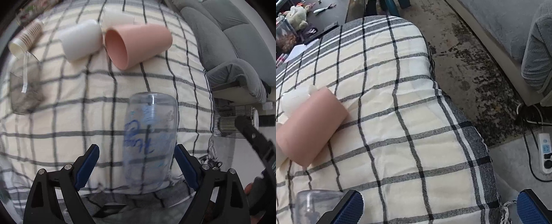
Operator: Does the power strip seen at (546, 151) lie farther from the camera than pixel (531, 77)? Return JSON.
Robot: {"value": true}
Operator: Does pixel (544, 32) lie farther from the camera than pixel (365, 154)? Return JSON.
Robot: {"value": true}
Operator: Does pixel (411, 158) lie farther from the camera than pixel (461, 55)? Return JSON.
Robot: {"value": false}
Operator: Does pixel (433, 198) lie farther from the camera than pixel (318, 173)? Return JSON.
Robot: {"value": false}
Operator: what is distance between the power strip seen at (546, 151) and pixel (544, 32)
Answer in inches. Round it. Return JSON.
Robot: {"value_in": 20}
